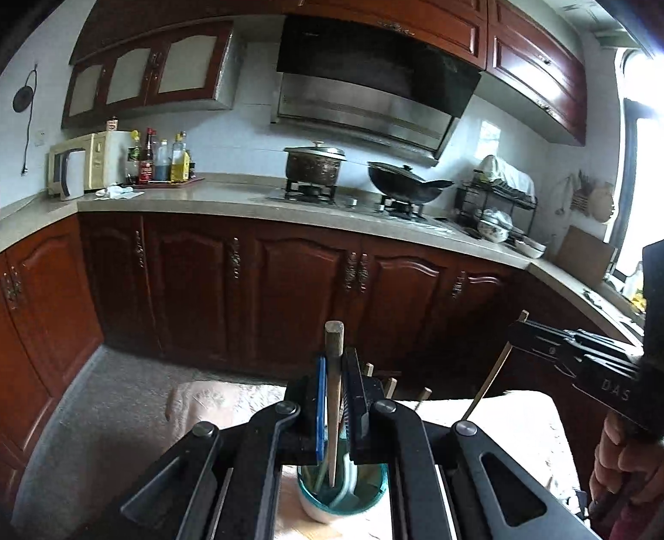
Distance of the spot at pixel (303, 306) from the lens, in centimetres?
96.4 centimetres

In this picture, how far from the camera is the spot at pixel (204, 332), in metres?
0.982 metres

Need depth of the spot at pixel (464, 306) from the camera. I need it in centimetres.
102.1 centimetres

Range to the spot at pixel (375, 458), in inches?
2.5 inches

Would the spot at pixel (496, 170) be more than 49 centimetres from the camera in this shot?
Yes

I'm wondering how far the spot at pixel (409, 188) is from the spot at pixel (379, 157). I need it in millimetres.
427 millimetres

